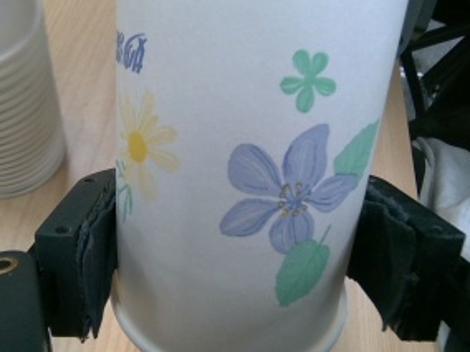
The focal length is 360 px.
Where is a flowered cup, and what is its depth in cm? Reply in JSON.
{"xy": [254, 70], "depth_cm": 5.7}
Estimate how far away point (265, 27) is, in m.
0.05
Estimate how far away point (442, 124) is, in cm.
35.6
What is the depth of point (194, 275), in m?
0.07
